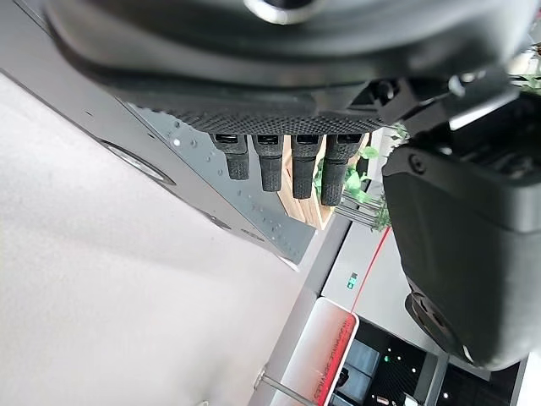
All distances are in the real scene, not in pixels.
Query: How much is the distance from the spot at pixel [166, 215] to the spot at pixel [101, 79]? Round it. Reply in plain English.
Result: It comes to 96 centimeters.
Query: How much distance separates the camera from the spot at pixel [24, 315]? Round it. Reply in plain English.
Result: It's about 64 centimeters away.
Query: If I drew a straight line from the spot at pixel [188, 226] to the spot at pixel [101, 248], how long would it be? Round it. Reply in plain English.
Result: Straight line: 33 centimeters.
